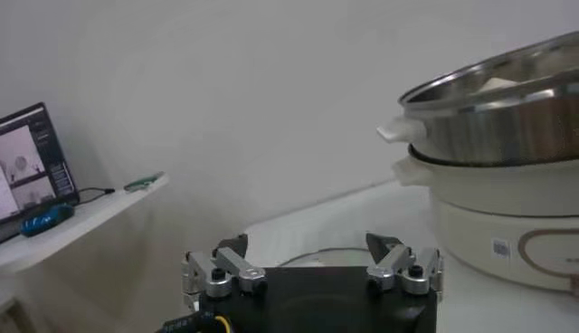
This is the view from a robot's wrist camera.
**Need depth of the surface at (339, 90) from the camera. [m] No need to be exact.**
About 0.68m from the camera.

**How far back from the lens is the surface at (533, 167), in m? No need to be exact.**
The camera is 0.26m from the surface at (533, 167).

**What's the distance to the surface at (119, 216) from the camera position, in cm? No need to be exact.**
Close to 83cm.

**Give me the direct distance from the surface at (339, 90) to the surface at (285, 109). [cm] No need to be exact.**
roughly 13cm

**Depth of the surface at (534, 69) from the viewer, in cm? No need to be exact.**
It's roughly 44cm from the lens.

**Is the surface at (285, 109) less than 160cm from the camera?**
Yes

